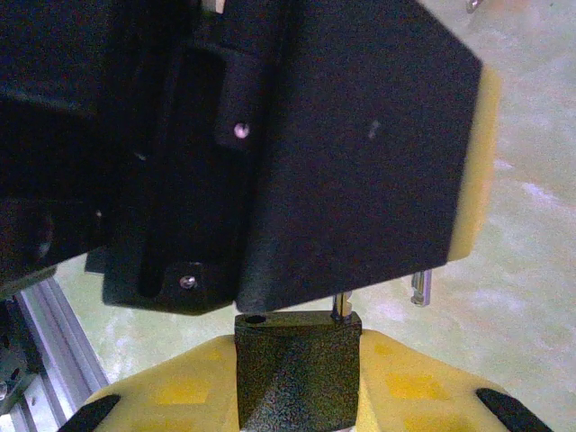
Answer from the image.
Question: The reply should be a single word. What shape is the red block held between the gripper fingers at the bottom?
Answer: Black

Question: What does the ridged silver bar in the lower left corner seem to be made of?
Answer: Metal, probably aluminium

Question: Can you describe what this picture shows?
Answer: A dark object with a pale yellow side fills much of the view above a pale mottled surface, while yellow gripper fingers hold a dark block at the bottom.

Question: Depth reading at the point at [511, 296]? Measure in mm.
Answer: 157 mm

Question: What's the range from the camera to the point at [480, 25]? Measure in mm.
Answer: 197 mm

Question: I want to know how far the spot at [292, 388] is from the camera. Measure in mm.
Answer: 82 mm

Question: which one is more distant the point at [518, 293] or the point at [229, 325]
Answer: The point at [229, 325]

